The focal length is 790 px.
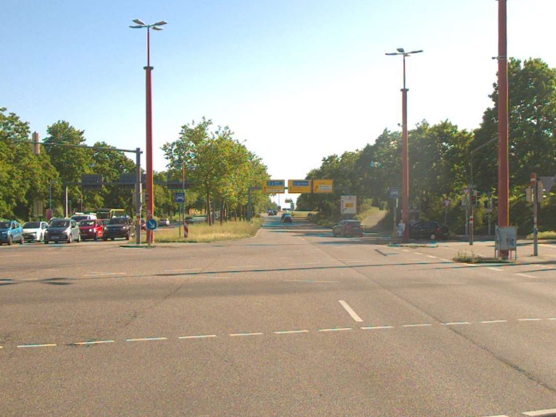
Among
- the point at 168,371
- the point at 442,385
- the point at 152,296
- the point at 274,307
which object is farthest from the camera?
the point at 152,296

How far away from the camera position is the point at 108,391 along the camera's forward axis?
7328 mm

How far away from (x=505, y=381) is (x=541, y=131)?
59.7 metres

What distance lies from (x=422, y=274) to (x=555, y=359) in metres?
13.0

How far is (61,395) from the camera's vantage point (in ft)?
23.4

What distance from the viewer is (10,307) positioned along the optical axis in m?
13.8

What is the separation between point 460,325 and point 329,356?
3.26 m

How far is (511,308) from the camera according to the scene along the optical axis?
46.3 ft

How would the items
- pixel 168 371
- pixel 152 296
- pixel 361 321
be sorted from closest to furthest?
1. pixel 168 371
2. pixel 361 321
3. pixel 152 296

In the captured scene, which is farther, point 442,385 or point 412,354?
point 412,354

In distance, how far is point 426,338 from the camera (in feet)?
35.2

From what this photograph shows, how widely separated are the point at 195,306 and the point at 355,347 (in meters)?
4.94

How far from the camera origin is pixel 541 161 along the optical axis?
64.6 metres

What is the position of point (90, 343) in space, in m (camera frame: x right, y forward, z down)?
(-2.41, 10.14, 1.66)

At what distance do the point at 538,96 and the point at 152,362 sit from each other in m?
61.8

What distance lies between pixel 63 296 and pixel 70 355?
6787mm

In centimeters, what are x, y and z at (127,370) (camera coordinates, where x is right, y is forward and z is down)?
(-159, 834, 163)

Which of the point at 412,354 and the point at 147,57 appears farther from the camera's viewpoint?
the point at 147,57

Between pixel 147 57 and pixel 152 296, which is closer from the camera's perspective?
pixel 152 296

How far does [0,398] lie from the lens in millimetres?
6952

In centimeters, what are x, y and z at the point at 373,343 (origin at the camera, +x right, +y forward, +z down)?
(123, 1022, 165)

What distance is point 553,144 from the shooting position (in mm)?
62917

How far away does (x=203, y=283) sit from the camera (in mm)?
18834
